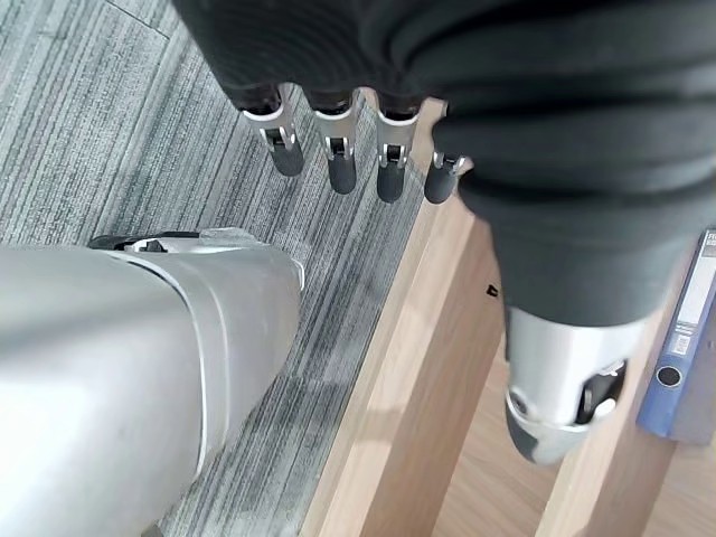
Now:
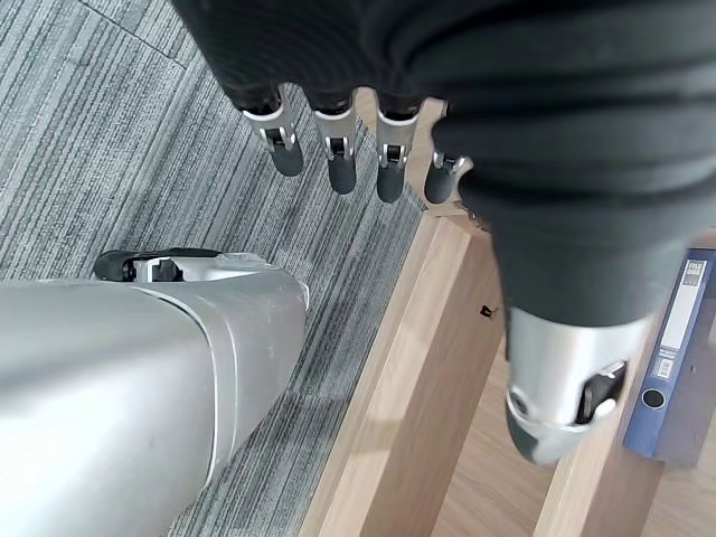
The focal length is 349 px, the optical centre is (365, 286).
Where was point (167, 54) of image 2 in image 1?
[148, 23]
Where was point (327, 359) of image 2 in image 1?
[330, 343]
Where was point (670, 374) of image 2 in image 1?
[687, 350]
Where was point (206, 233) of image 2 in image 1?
[199, 215]
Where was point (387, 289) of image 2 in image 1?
[390, 270]
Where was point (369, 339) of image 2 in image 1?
[373, 322]
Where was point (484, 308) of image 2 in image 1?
[491, 287]
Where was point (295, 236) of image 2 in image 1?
[293, 217]
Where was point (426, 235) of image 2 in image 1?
[429, 213]
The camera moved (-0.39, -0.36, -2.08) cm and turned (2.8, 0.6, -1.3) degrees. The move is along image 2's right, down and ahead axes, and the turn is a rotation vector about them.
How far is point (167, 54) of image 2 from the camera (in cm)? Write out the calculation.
Same point in image 1: (148, 23)
Lens distortion: small
Without the rotation = (148, 23) rotated by (-2.8, -0.6, 1.3) degrees = (156, 43)
Shift in x = 156 - 167 = -11 px
Pixels from centre = 156 - 365 = -209 px
Depth = (focal length * move right - pixels from centre * move ahead) / shift = (349 * (-0.39) - (-209) * (-2.08)) / (-11) = (-136.11 - 434.72) / (-11) = -570.83 / (-11) = 51.9 cm
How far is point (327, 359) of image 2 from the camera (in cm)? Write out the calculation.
Same point in image 1: (330, 343)
Lens distortion: small
Without the rotation = (330, 343) rotated by (-2.8, -0.6, 1.3) degrees = (324, 360)
Shift in x = 324 - 327 = -3 px, too small to triangulate
Estimated depth ≈ 71.4 cm
